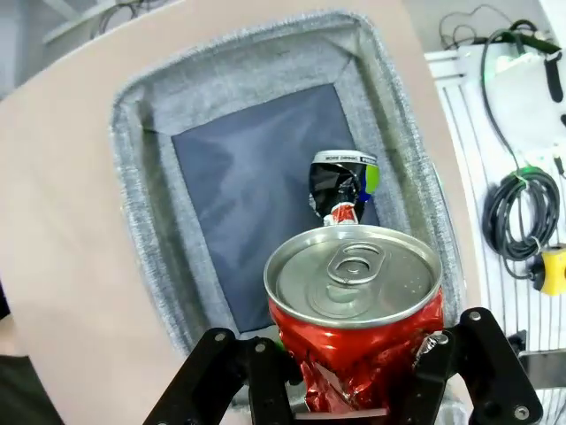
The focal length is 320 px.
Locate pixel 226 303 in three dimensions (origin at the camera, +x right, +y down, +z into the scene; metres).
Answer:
(-0.054, 0.083, 0.300)

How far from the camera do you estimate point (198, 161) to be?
0.290 metres

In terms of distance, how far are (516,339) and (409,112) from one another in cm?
49.4

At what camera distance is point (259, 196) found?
294mm

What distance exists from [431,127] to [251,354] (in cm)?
28.2

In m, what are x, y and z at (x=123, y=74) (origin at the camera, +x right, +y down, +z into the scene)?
(-0.169, -0.151, 0.289)

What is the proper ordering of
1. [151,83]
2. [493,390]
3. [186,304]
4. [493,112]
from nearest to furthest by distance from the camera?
[493,390], [151,83], [186,304], [493,112]

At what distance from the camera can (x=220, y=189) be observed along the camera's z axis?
293 millimetres

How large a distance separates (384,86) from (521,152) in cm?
30.9

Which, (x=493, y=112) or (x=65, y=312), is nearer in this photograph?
(x=65, y=312)

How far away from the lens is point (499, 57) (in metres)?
0.378

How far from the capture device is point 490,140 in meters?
0.403

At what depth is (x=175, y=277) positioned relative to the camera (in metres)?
0.276

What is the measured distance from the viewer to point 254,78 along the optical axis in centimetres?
27.5

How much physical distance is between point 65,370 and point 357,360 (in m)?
0.411

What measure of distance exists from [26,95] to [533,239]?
0.758 metres

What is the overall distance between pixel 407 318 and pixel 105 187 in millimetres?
309

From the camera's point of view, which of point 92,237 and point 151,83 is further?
point 92,237

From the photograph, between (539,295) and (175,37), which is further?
(539,295)

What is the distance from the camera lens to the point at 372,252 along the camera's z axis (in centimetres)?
13.2

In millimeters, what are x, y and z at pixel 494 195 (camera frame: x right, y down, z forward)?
(314, -32, 404)

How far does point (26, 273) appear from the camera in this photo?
307 millimetres

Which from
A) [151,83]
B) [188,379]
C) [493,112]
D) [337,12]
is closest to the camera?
[188,379]
